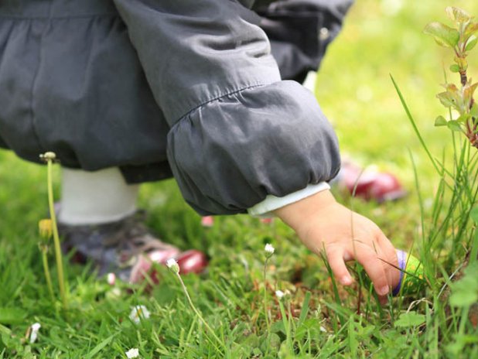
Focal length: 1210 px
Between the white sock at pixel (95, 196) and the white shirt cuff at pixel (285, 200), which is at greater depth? the white sock
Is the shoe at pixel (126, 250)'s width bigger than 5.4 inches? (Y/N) N
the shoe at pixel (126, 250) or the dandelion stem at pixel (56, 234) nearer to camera the dandelion stem
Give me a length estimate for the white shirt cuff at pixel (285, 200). 2.4 inches
